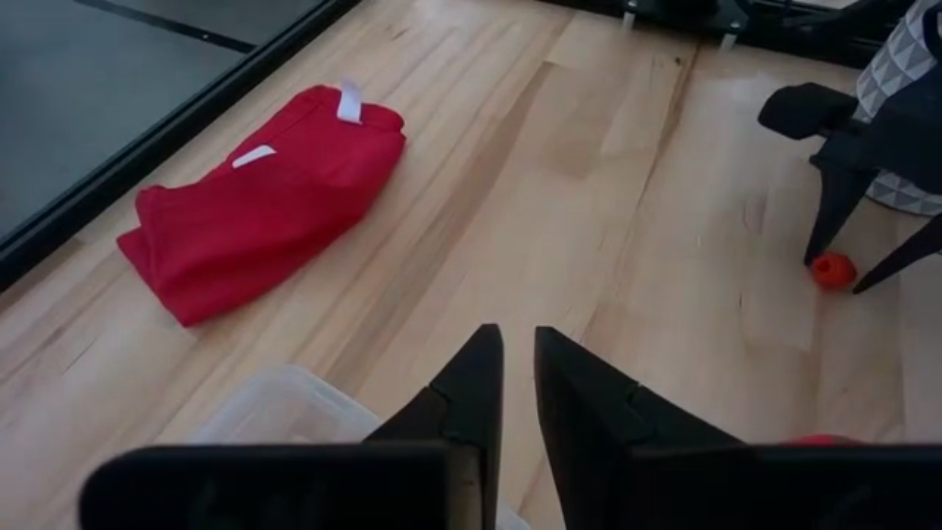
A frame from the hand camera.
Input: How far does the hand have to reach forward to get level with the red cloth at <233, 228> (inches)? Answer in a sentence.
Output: The approach-axis offset between the TCP and the red cloth at <233, 228> is 8.4in.
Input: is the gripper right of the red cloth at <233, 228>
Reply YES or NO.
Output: YES
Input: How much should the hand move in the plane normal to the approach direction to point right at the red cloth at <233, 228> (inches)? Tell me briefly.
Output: It's 6.9in left and 1.1in down in the gripper's frame.
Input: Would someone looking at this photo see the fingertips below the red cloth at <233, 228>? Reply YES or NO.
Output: YES.
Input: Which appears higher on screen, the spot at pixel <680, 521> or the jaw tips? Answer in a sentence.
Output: The jaw tips are higher in the shot.
